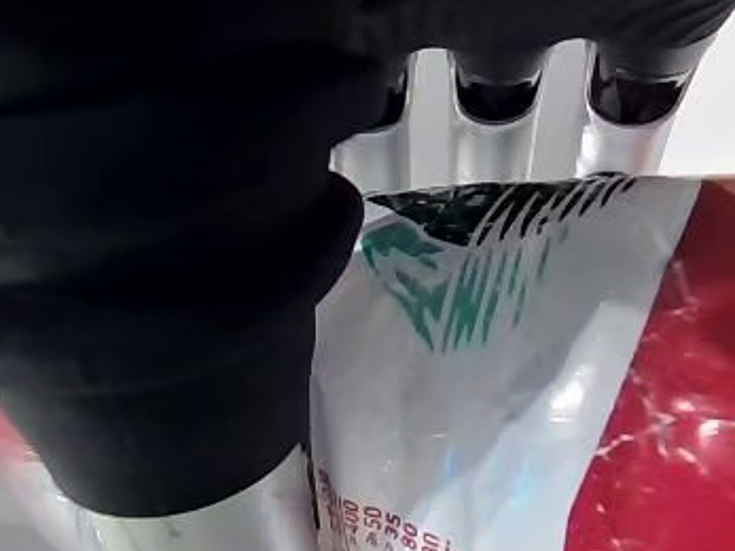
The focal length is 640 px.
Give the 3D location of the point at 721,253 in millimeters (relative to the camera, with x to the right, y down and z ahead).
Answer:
(38, -2, 68)

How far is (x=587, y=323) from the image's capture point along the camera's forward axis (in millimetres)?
71

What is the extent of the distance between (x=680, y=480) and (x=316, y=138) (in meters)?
0.05

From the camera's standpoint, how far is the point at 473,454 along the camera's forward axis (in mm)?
72

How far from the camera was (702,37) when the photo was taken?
97mm

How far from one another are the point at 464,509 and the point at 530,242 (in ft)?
0.11

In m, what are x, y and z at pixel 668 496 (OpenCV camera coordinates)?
(0.030, 0.022, 0.061)

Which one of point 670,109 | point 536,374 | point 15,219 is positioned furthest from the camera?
point 670,109

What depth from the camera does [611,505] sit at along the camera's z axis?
6.3cm

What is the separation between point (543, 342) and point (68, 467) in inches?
2.05

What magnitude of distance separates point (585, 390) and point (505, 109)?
0.265 ft

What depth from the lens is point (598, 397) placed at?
6.7cm

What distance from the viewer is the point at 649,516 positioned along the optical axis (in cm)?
6.2

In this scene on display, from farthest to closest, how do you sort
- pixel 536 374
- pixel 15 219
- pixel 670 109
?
pixel 670 109 > pixel 536 374 > pixel 15 219

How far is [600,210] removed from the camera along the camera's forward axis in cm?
7.7

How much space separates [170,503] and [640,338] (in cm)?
5.3

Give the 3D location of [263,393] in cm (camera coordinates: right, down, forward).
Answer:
(-1.1, 1.2, 6.5)

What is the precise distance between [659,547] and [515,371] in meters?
0.02

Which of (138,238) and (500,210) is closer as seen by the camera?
(138,238)

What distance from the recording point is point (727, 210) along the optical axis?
2.81 inches

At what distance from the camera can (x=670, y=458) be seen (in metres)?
0.06

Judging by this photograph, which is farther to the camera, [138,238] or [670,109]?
[670,109]

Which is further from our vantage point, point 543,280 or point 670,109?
point 670,109
